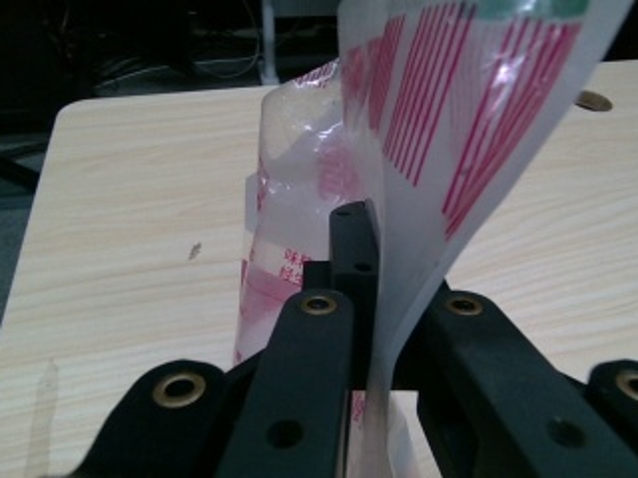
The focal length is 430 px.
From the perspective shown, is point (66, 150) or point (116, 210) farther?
point (66, 150)

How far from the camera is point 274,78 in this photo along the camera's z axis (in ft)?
5.270

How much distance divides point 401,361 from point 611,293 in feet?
0.900

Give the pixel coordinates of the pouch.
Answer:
[433,128]

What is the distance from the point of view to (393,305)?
8.1 cm

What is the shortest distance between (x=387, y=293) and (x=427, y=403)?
0.069 ft

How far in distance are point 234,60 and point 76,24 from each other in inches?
22.40

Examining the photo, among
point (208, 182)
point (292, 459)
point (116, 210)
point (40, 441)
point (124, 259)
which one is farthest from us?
point (208, 182)

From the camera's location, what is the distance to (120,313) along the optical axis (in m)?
0.258

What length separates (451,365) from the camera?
6.5cm

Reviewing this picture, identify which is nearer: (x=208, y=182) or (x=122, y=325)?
(x=122, y=325)

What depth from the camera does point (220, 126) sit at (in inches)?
15.60

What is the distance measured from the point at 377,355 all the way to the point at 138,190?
0.967ft

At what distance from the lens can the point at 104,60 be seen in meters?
1.619

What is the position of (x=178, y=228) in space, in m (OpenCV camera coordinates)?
(-0.098, -0.008, 0.307)

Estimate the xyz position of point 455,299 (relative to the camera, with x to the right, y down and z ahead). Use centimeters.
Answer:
(2.5, 1.1, 7.9)

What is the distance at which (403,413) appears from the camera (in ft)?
0.732

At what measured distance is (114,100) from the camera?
1.373 feet
